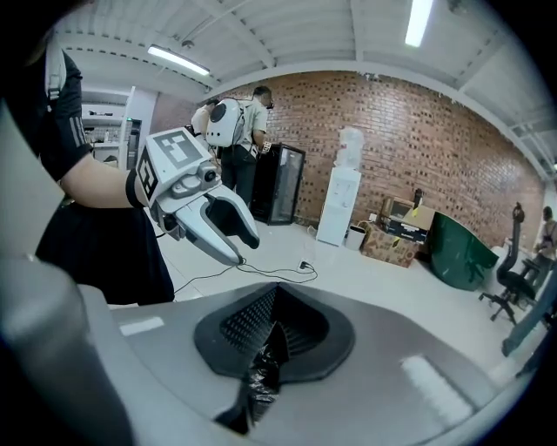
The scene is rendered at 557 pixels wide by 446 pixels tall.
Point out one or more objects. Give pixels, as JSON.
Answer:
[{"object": "trash bag", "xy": [257, 376]}]

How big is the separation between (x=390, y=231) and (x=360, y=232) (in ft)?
1.130

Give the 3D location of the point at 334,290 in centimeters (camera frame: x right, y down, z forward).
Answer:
(37.3, 48.6, 77.7)

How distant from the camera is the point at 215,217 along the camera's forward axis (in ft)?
0.644

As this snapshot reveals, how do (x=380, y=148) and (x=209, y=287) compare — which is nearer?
(x=209, y=287)

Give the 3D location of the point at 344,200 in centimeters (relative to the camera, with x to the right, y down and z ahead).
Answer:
(68.6, -18.2, 129.4)

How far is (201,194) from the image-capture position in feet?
0.522

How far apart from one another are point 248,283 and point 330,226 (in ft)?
3.473

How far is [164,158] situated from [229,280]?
2.618 feet

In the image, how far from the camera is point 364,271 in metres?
1.006

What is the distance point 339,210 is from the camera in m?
1.336

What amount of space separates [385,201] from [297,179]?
1.191 metres

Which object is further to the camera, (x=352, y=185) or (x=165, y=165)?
(x=352, y=185)

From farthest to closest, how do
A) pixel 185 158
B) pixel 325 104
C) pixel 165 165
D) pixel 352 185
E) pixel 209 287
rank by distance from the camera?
pixel 325 104
pixel 352 185
pixel 209 287
pixel 185 158
pixel 165 165

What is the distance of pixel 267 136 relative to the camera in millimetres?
1929

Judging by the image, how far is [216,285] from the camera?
676mm

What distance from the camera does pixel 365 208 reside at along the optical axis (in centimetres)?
156.4
